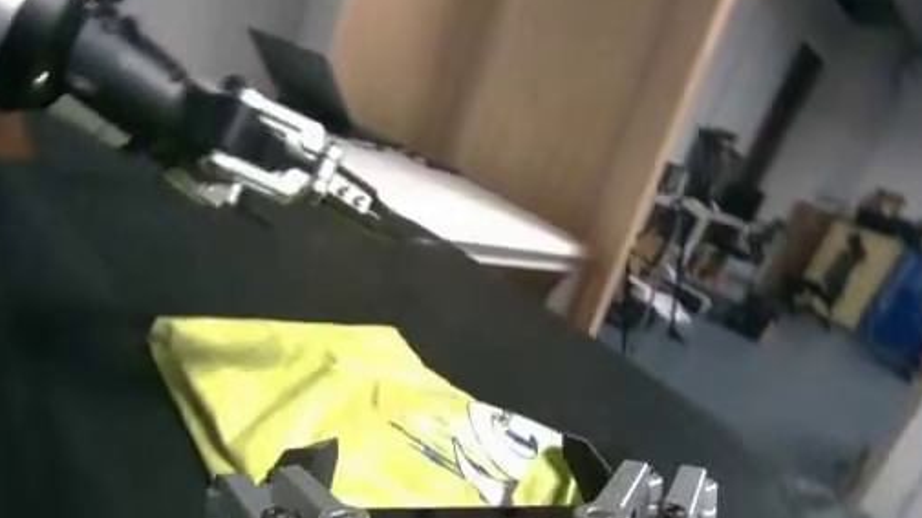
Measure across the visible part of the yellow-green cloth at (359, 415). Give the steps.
True span ≈ 24.7 cm
Opposite edges: (178, 406), (540, 424)
Span in the image = √((540 - 178)² + (424 - 406)²) = 362 px
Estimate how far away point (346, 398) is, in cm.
38.2
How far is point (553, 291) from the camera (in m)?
1.390
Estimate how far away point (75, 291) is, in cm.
42.6
